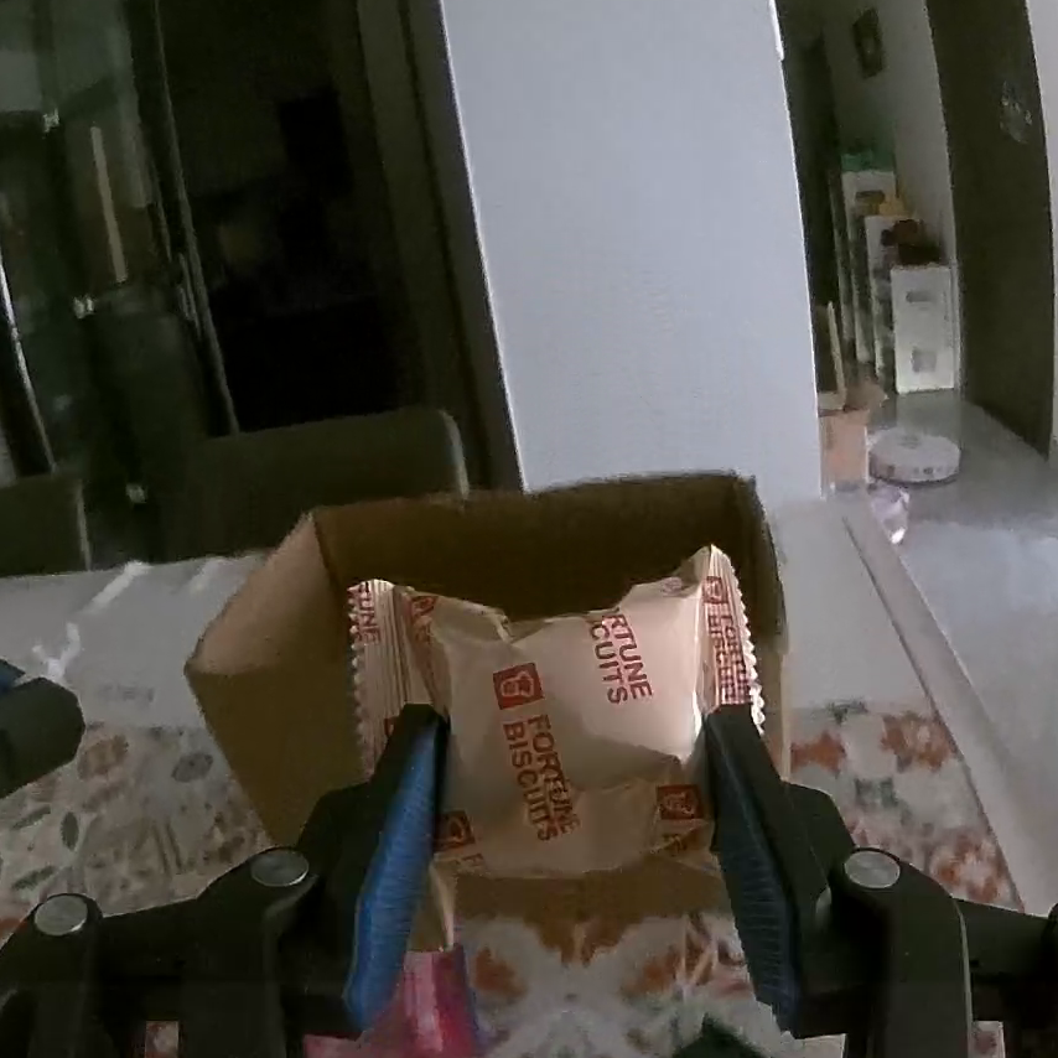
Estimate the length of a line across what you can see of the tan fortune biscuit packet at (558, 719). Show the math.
Real span ≈ 6.8 cm
Edges: (361, 740), (760, 699)
Span in pixels = √((760 - 361)² + (740 - 699)²) = 401 px
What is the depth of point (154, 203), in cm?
144.6
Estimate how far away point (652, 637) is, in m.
0.117
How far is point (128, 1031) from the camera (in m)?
0.057
